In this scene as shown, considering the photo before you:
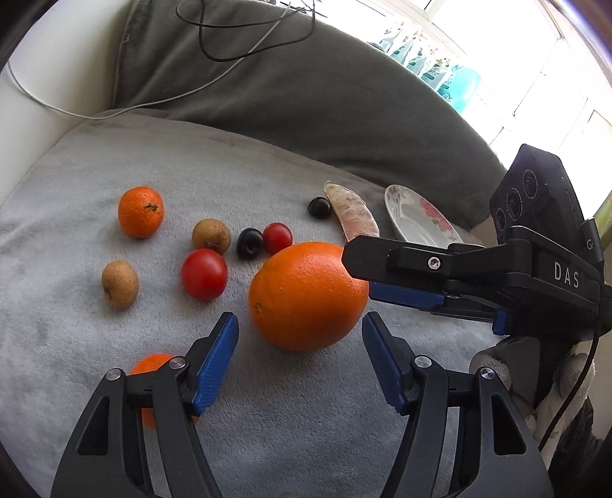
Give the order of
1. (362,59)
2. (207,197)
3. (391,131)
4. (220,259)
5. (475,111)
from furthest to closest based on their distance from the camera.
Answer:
(475,111), (391,131), (362,59), (207,197), (220,259)

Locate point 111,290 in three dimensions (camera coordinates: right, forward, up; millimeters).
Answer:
(-106, 99, -20)

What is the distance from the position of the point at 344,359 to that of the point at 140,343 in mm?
133

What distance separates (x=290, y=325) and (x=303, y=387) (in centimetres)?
5.1

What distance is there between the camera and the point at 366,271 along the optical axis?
93 mm

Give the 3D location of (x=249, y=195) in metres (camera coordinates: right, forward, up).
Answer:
(-0.049, 0.215, 0.056)

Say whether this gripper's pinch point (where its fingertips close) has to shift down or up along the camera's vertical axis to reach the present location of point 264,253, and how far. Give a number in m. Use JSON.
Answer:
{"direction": "up", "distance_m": 0.036}

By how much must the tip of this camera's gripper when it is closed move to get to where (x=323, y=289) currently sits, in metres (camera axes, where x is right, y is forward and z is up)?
(0.010, -0.019, 0.018)

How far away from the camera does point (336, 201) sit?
0.778 ft

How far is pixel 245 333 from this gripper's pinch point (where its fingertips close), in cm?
3.8

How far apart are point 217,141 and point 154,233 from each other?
0.16 meters

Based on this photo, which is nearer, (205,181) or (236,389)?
(236,389)

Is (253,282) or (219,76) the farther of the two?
(219,76)

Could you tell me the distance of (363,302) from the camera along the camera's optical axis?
125 mm

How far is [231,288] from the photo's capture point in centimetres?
15.4

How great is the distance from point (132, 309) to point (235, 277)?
0.08 meters

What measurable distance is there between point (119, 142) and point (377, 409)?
348 millimetres

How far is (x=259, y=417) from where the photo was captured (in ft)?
0.35

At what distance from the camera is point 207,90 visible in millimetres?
252

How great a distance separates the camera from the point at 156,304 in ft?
0.41

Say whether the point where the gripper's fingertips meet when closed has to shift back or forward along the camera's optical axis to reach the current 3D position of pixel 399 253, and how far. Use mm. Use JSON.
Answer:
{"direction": "back", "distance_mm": 48}

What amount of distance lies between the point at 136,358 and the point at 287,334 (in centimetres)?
8.7

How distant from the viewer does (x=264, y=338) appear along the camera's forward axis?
0.460 ft

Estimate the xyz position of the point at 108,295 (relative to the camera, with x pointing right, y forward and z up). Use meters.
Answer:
(-0.110, 0.099, -0.023)

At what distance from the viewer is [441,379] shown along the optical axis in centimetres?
6.1

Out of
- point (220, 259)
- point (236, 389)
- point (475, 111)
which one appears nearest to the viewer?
point (236, 389)

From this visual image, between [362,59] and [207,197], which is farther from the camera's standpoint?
[362,59]
